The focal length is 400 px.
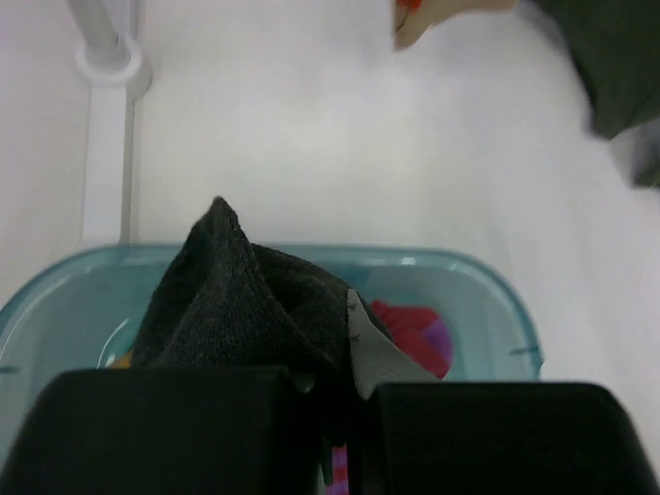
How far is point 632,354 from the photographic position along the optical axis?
1.335ft

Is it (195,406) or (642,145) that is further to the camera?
(642,145)

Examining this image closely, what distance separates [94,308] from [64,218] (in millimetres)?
101

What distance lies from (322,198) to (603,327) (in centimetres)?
31.6

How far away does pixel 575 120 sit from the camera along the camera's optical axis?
0.470 m

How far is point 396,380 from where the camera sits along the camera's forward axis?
0.033 metres

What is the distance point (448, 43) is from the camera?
1.515 feet

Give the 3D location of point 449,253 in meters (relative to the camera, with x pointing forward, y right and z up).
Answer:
(0.305, 0.086, -0.004)

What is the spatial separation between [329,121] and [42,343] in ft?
0.995

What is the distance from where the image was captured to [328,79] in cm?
41.9

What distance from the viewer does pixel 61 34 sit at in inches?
14.72

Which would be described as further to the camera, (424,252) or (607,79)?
(607,79)

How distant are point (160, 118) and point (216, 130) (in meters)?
0.052

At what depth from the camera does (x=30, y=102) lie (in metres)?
0.353

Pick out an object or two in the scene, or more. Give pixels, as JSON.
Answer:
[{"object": "black sock", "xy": [233, 298]}]

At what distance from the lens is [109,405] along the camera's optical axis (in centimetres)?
3.3

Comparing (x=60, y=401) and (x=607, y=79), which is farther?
(x=607, y=79)

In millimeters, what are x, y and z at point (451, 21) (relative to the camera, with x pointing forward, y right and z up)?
(471, 137, 268)
